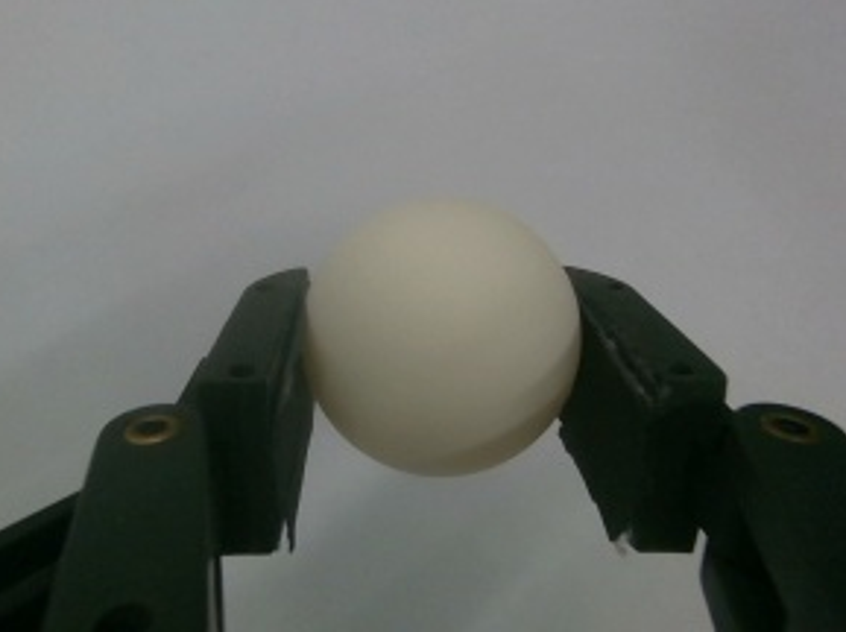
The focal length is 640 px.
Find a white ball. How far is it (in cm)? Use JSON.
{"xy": [443, 305], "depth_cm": 7.0}
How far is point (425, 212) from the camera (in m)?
0.079
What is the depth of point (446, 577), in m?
0.163
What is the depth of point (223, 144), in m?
0.231
